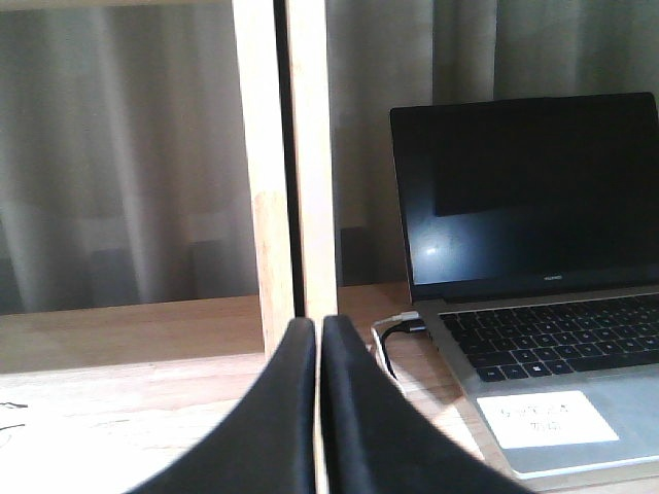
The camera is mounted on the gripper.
Is it false that the paper seen at (x=541, y=419) sits right of the photo's centre?
[A] yes
[B] no
=> [B]
In an upside-down mirrored copy of this picture, flipped only top to bottom, which half holds the keyboard seen at (x=612, y=333): left or right?
[A] left
[B] right
=> [B]
